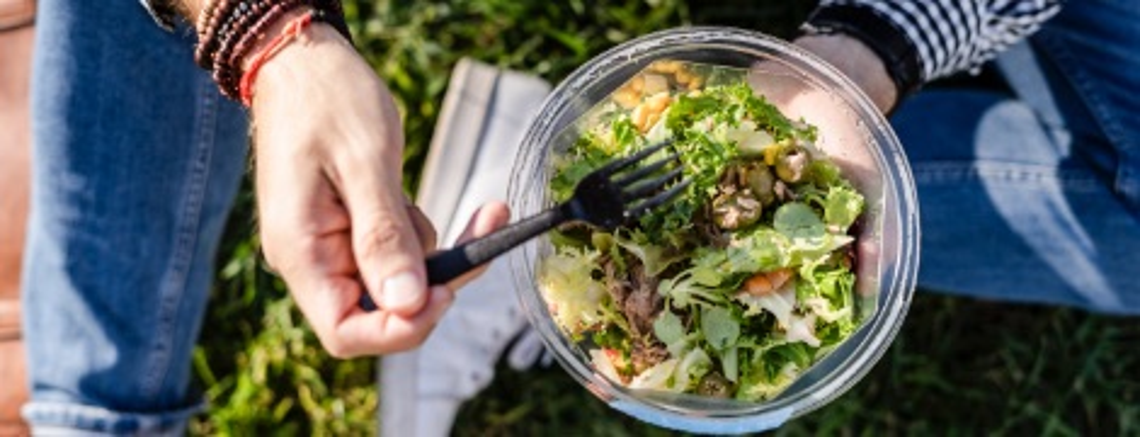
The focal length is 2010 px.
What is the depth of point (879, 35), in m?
0.994
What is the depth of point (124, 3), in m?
1.048
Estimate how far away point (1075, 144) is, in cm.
112.9
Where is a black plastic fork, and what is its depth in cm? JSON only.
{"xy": [583, 205], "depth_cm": 87.4}
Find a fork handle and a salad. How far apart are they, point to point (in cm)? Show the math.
Fork handle: at (488, 246), depth ≈ 85.1 cm
Salad: at (707, 243), depth ≈ 89.6 cm
Offset across the image ≈ 9.5 cm
Depth offset = 89.6 - 85.1 = 4.5 cm
Distance = √(offset across the image² + depth offset²) = √(9.5² + 4.5²) = 10.5 cm
